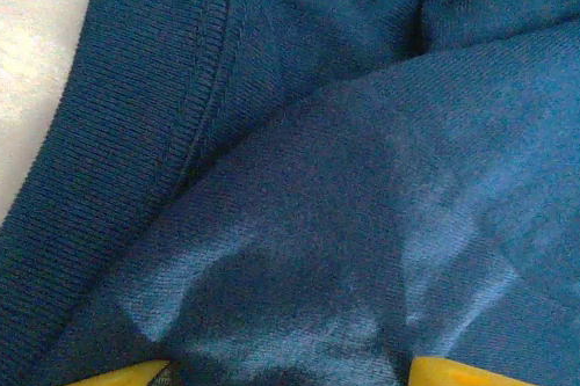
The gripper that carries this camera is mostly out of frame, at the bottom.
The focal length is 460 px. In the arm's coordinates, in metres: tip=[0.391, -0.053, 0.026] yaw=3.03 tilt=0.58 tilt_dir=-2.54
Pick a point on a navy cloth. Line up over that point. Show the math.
Navy cloth: pixel (334, 159)
Where the gripper would land: (290, 381)
Gap right in the picture ≈ 0.006 m
Gap up in the picture ≈ 0.045 m
Picture right, in the arm's axes = (cos(yaw), sin(yaw)) = (cos(3.03), sin(3.03)) = (-0.994, 0.111)
Picture up, in the arm's axes = (-sin(yaw), cos(yaw)) = (-0.111, -0.994)
Move = gap right · picture right + gap up · picture up = 0.006 · (-0.994, 0.111) + 0.045 · (-0.111, -0.994) = (-0.011, -0.044) m
Target = tip + move = (0.391, -0.053) + (-0.011, -0.044) = (0.380, -0.097) m
Length of the move = √((-0.011)² + (-0.044)²) = 0.045 m
Lined up before moving (within 0.02 m)? 0.045 ≥ 0.02, so no
